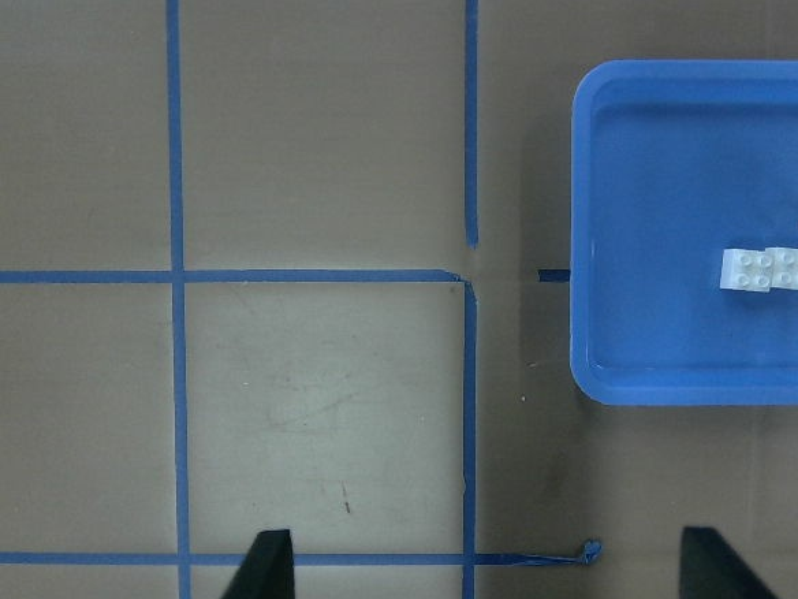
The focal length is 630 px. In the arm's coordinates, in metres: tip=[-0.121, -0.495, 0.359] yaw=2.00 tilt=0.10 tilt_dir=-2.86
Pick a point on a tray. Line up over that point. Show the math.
Tray: at (656, 167)
Where the gripper would land: (453, 370)
Gap right in the picture ≈ 0.168 m
Gap up in the picture ≈ 0.162 m
Picture right, in the arm's axes = (cos(yaw), sin(yaw)) = (cos(2.00), sin(2.00)) = (-0.416, 0.909)
Picture up, in the arm's axes = (-sin(yaw), cos(yaw)) = (-0.909, -0.416)
Move = gap right × picture right + gap up × picture up = 0.168 × (-0.416, 0.909) + 0.162 × (-0.909, -0.416) = (-0.217, 0.085) m
New position = tip + move = (-0.121, -0.495) + (-0.217, 0.085) = (-0.338, -0.410) m
Distance to move = √((-0.217)² + 0.085²) = 0.233 m
Lined up before moving (within 0.02 m)? 0.233 ≥ 0.02, so no
